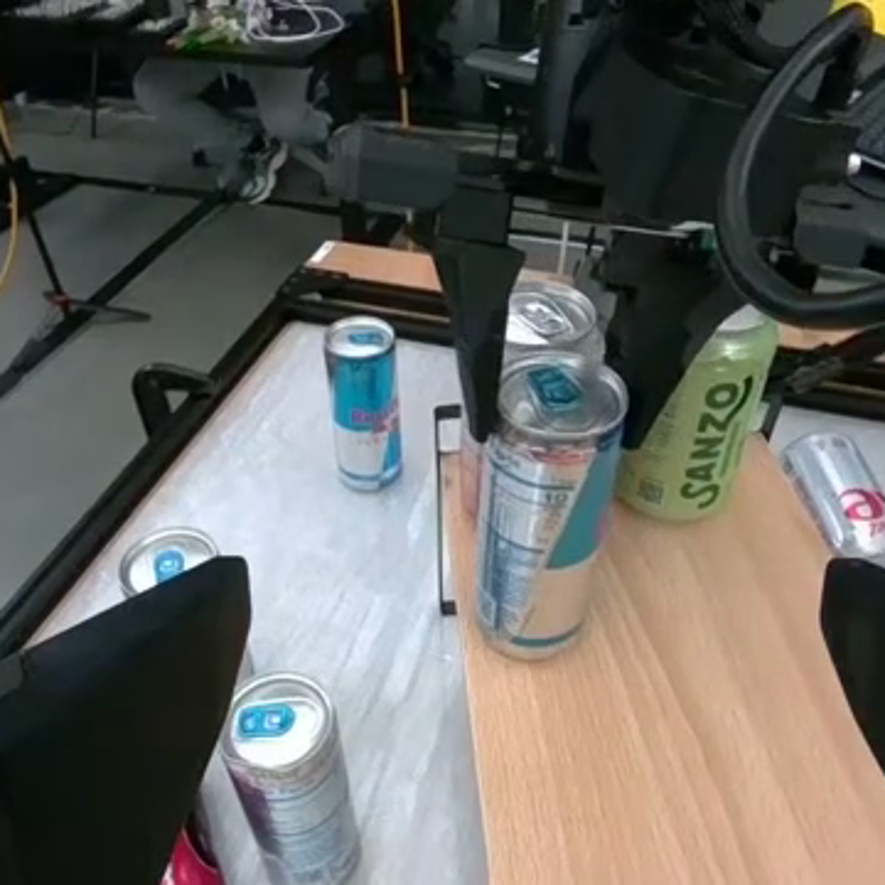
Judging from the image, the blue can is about 14 centimetres long.
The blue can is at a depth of 59 centimetres.
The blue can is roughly 5 centimetres across.
